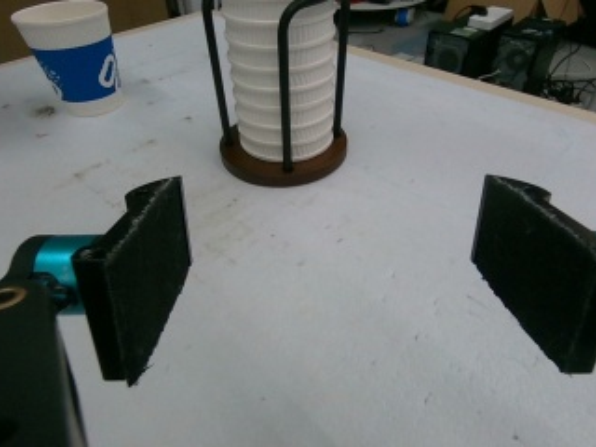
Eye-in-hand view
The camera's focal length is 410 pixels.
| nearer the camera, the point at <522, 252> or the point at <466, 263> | The point at <522, 252>. |
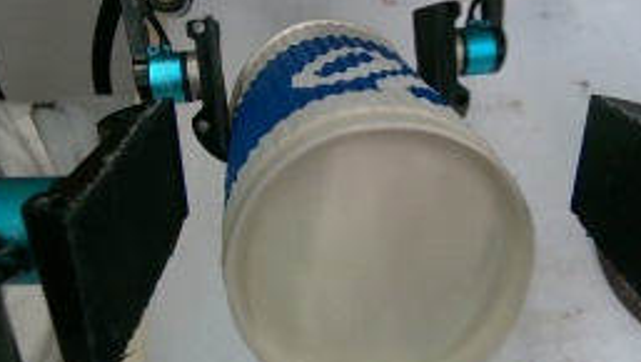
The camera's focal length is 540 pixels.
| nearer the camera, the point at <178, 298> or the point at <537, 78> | The point at <178, 298>. |
